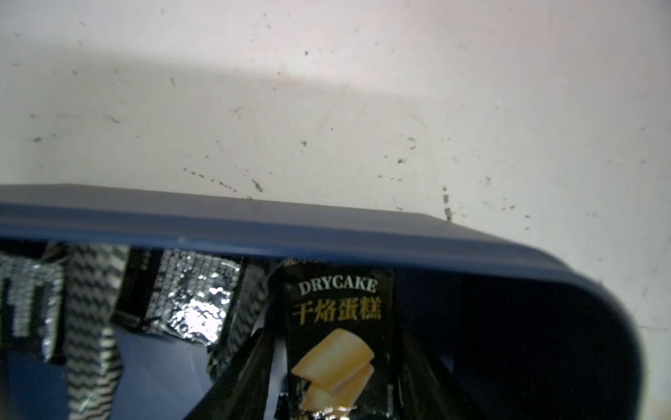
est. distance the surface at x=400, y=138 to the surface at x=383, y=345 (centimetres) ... 7
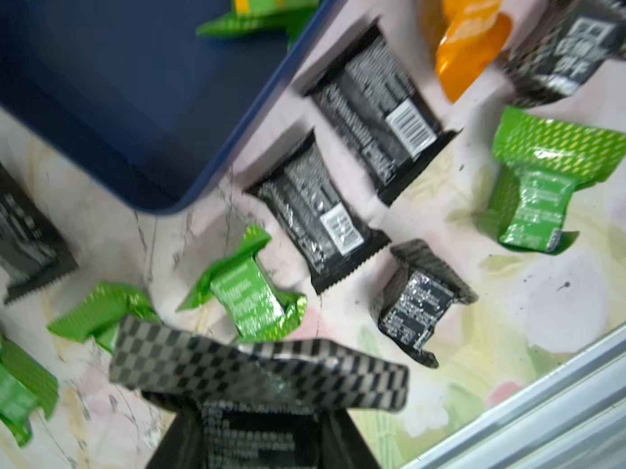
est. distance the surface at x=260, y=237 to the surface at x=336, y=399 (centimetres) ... 11
